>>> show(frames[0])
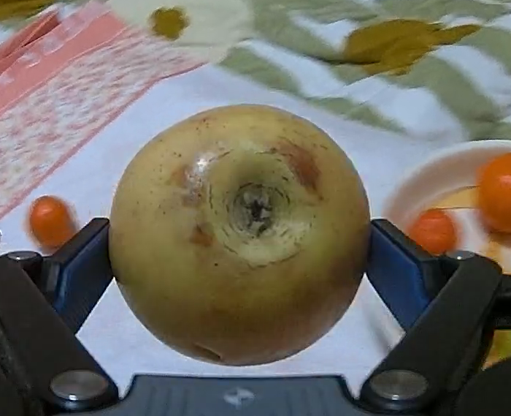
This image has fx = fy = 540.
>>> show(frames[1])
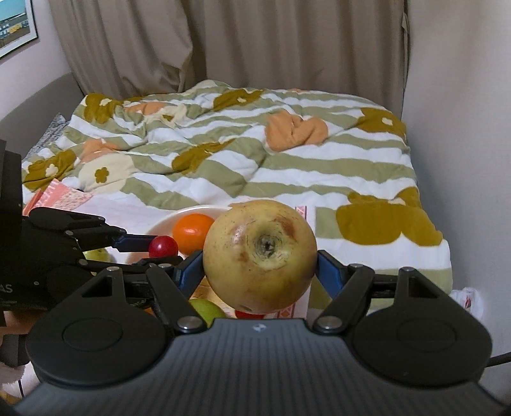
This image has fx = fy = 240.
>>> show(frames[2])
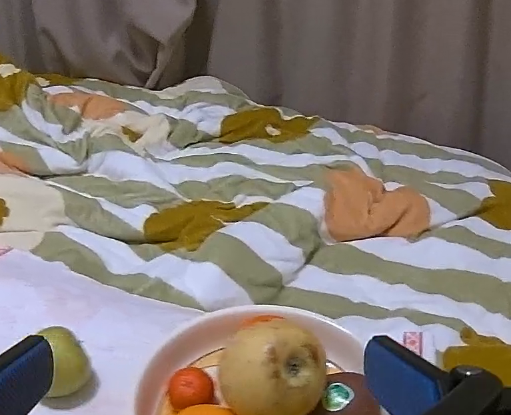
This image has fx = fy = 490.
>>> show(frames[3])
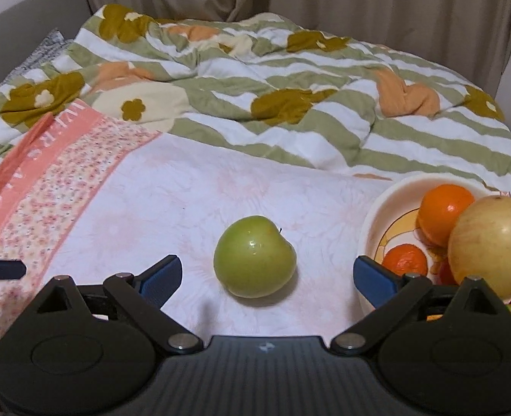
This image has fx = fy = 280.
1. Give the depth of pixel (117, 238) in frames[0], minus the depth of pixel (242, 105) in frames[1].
-90.4 cm
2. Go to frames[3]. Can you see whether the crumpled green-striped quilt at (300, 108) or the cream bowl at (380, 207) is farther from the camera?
the crumpled green-striped quilt
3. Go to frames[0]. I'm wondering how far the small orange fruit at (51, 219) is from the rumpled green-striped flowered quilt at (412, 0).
76.8 cm
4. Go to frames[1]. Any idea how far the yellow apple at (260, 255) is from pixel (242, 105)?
101.9 cm
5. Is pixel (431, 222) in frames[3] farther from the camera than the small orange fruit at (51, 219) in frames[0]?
no
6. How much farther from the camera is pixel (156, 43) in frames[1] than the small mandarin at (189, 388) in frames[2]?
69.3 cm
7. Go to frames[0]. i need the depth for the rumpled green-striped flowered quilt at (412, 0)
88.6 cm
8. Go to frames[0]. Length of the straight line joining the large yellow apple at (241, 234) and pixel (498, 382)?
6.2 cm
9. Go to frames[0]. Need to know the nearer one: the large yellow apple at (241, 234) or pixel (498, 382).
pixel (498, 382)
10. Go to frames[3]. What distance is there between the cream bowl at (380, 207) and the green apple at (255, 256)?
10.5 cm
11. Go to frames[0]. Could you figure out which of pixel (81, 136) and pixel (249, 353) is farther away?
pixel (81, 136)
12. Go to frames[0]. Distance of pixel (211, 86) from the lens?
51.1 cm
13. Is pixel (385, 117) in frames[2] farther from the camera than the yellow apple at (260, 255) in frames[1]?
yes
